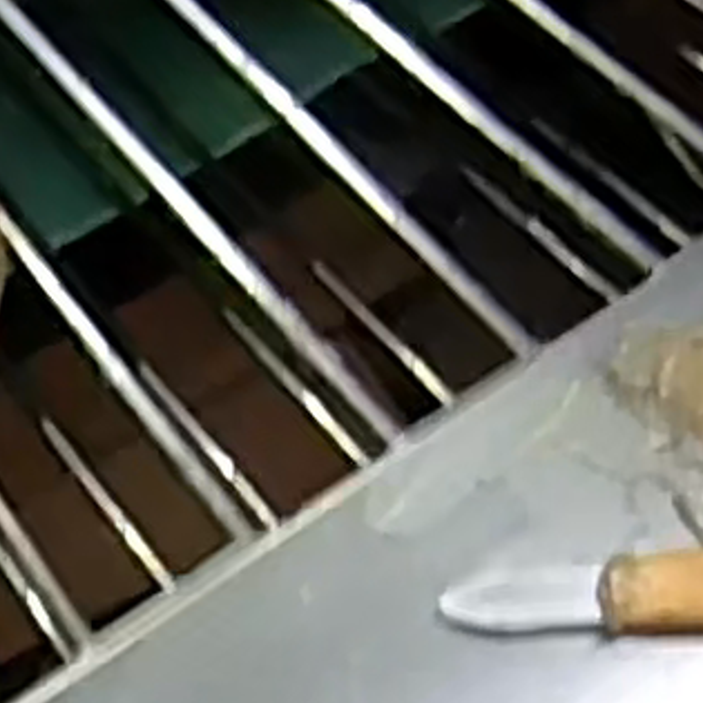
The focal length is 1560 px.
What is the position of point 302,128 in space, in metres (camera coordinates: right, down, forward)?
(-0.024, -0.108, 0.748)

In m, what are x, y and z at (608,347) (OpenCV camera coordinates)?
(0.099, -0.002, 0.598)

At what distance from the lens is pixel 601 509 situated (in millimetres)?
556

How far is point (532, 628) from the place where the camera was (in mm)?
527

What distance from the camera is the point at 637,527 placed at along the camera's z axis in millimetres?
551

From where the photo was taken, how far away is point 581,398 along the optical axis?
1.915ft

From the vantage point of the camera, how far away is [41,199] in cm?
114.5

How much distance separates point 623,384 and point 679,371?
0.02 m

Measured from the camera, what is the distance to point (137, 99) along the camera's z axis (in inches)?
48.42

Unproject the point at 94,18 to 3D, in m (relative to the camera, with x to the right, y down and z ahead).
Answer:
(-0.205, -0.265, 1.232)

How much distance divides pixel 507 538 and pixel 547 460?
0.04 meters

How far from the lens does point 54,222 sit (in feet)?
3.74

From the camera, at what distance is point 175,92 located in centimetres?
119.9

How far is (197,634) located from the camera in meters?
0.53
